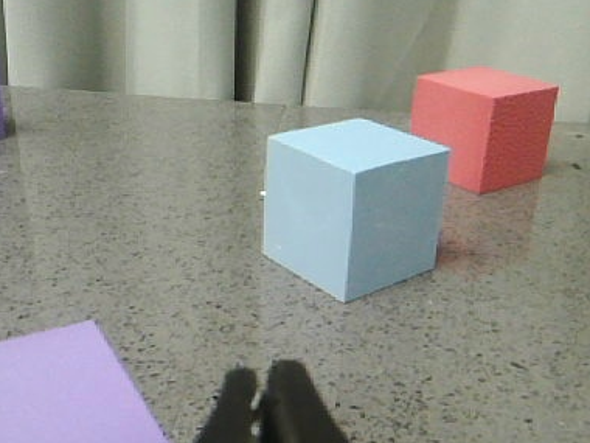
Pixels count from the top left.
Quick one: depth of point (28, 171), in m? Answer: 0.463m.
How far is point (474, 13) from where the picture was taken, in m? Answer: 0.629m.
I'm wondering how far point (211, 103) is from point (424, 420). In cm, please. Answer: 41.5cm.
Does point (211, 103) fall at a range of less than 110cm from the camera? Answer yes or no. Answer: Yes.
